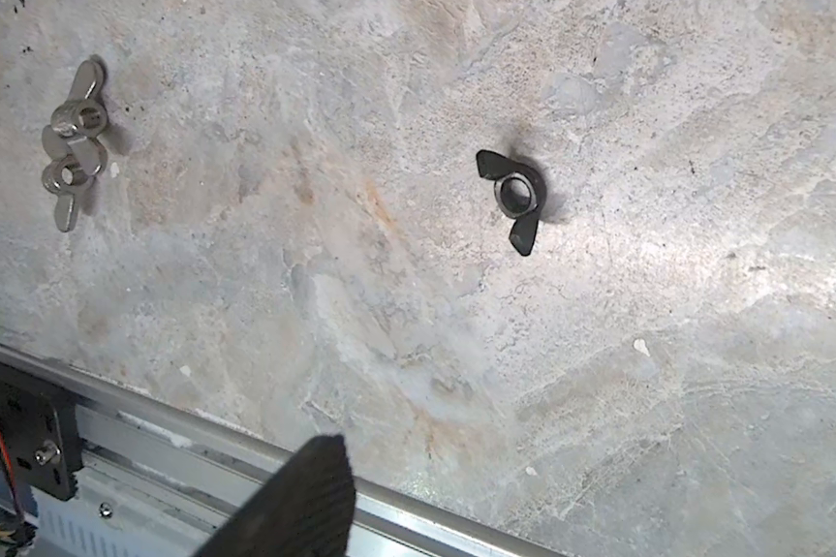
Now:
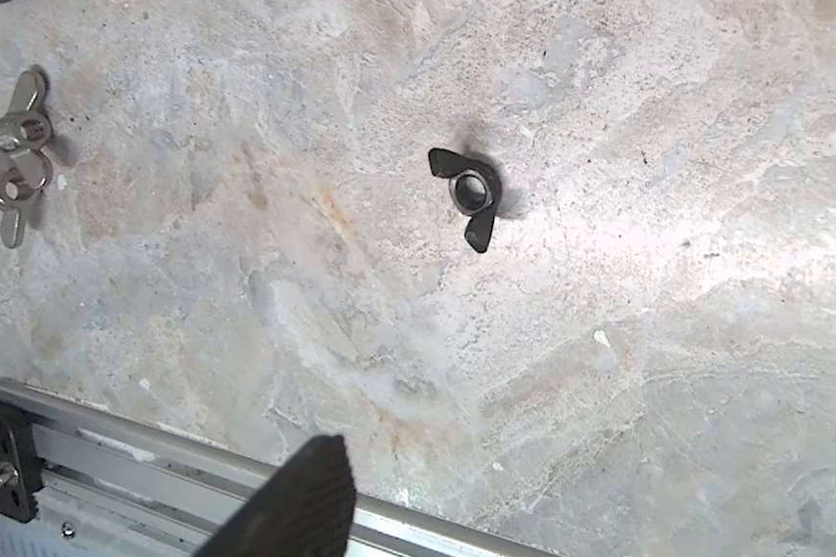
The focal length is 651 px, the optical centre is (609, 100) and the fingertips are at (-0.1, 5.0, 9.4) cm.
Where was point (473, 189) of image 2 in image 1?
[518, 192]
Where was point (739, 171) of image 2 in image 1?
[789, 185]
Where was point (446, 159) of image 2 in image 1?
[492, 161]
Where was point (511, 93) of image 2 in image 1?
[560, 98]
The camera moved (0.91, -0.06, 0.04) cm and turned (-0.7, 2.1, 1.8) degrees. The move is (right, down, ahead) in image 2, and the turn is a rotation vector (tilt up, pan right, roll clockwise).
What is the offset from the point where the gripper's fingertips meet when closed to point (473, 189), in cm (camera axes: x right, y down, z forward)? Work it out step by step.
In image 1: (518, 192)
Lens distortion: small
Without the rotation = (518, 192) rotated by (0.7, -2.1, -1.8) degrees = (497, 188)
Disparity in x = 497 - 473 = 24 px
Pixels from centre = 497 - 609 = -112 px
Depth = (focal length × move right - pixels from centre × move ahead) / disparity = (651 × 0.91 - (-112) × 0.04) / 24 = (592.41 - (-4.48)) / 24 = 596.89 / 24 = 24.9 cm
Right of the camera ≈ -5.2 cm
Down from the camera ≈ 3.1 cm
From the fingertips = (right, down, depth) - fingertips = (-5.2, 3.1, 24.9) - (-0.1, 5.0, 9.4) = (-5.1, -1.9, 15.5) cm
Between the fingers? no
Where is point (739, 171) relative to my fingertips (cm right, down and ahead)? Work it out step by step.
In image 1: (789, 185)
Lens distortion: small
Without the rotation = (789, 185) rotated by (0.7, -2.1, -1.8) degrees = (766, 171)
Disparity in x = 766 - 739 = 27 px
Pixels from centre = 766 - 609 = 157 px
Depth = (focal length × move right - pixels from centre × move ahead) / disparity = (651 × 0.91 - 157 × 0.04) / 27 = (592.41 - 6.28) / 27 = 586.13 / 27 = 21.7 cm
Right of the camera ≈ 4.3 cm
Down from the camera ≈ 2.2 cm
From the fingertips = (right, down, depth) - fingertips = (4.3, 2.2, 21.7) - (-0.1, 5.0, 9.4) = (4.4, -2.8, 12.3) cm
Between the fingers? no
